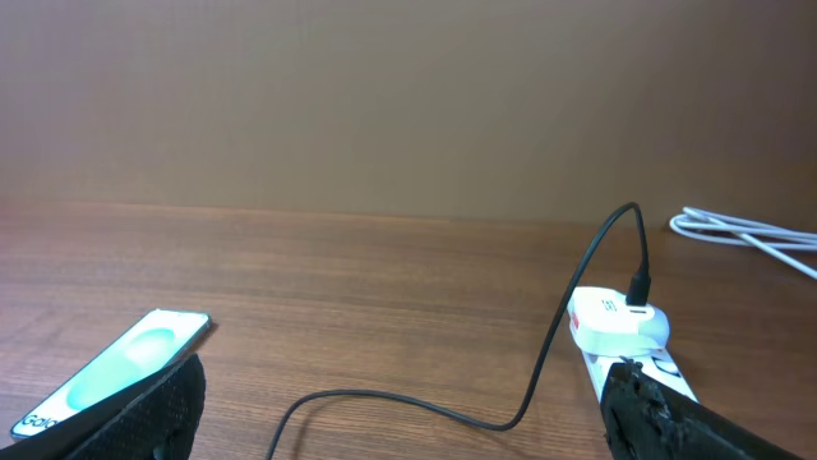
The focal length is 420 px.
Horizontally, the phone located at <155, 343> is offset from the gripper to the left.
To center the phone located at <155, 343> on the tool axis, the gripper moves 226 mm to the left and 177 mm down.
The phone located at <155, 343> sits 371 mm from the camera.
